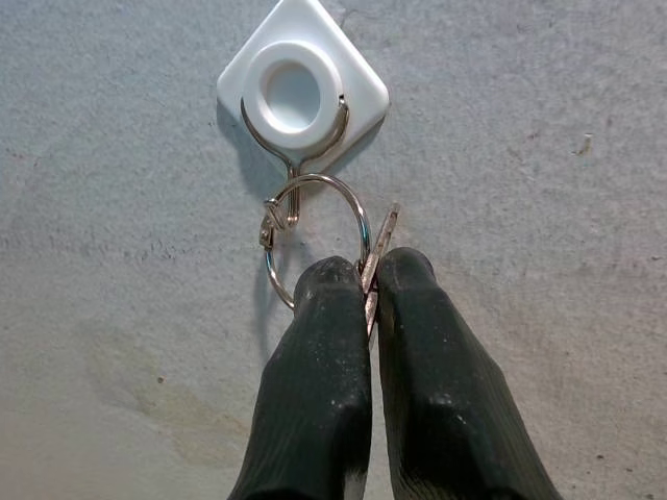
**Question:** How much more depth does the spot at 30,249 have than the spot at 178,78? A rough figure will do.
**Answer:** 6 cm

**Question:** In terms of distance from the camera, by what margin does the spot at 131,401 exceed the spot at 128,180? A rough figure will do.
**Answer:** 6 cm

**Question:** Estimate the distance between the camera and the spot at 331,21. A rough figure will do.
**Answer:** 11 cm

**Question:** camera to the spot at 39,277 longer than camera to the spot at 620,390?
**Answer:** Yes

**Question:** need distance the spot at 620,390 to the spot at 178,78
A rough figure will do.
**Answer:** 17 cm

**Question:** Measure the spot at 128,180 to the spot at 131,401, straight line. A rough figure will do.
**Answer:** 12 cm

